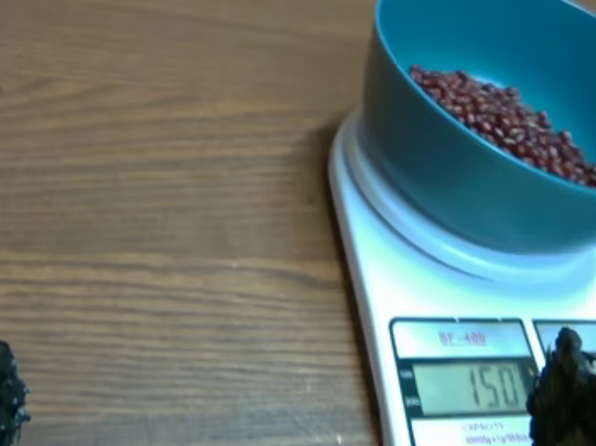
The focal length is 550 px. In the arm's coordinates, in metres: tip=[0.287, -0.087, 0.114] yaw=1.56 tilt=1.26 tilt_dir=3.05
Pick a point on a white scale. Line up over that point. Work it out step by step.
White scale: pixel (466, 306)
Spot straight below the gripper: below the picture
Error right in the picture ≈ 0.108 m
Error up in the picture ≈ 0.093 m
Picture right, in the arm's axes = (cos(yaw), sin(yaw)) = (cos(1.56), sin(1.56)) = (0.011, 1.000)
Picture up, in the arm's axes = (-sin(yaw), cos(yaw)) = (-1.000, 0.011)
Move = error right × picture right + error up × picture up = 0.108 × (0.011, 1.000) + 0.093 × (-1.000, 0.011) = (-0.092, 0.109) m
Goal = tip + move = (0.287, -0.087) + (-0.092, 0.109) = (0.195, 0.022) m
Length of the move = √((-0.092)² + 0.109²) = 0.143 m
Already lined up (within 0.02 m)? 0.143 ≥ 0.02, so no
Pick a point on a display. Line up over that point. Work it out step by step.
Display: pixel (460, 387)
Spot straight below the gripper: below the picture
Error right in the picture ≈ 0.100 m
Error up in the picture ≈ 0.057 m
Picture right, in the arm's axes = (cos(yaw), sin(yaw)) = (cos(1.56), sin(1.56)) = (0.011, 1.000)
Picture up, in the arm's axes = (-sin(yaw), cos(yaw)) = (-1.000, 0.011)
Move = error right × picture right + error up × picture up = 0.100 × (0.011, 1.000) + 0.057 × (-1.000, 0.011) = (-0.056, 0.101) m
Goal = tip + move = (0.287, -0.087) + (-0.056, 0.101) = (0.231, 0.014) m
Length of the move = √((-0.056)² + 0.101²) = 0.115 m
Already lined up (within 0.02 m)? 0.115 ≥ 0.02, so no
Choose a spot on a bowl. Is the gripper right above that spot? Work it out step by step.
Bowl: pixel (463, 19)
Spot straight below the gripper: below the picture
Error right in the picture ≈ 0.111 m
Error up in the picture ≈ 0.247 m
Picture right, in the arm's axes = (cos(yaw), sin(yaw)) = (cos(1.56), sin(1.56)) = (0.011, 1.000)
Picture up, in the arm's axes = (-sin(yaw), cos(yaw)) = (-1.000, 0.011)
Move = error right × picture right + error up × picture up = 0.111 × (0.011, 1.000) + 0.247 × (-1.000, 0.011) = (-0.246, 0.114) m
Goal = tip + move = (0.287, -0.087) + (-0.246, 0.114) = (0.041, 0.027) m
Length of the move = √((-0.246)² + 0.114²) = 0.271 m
Lined up (within 0.02 m)? 0.271 ≥ 0.02, so no
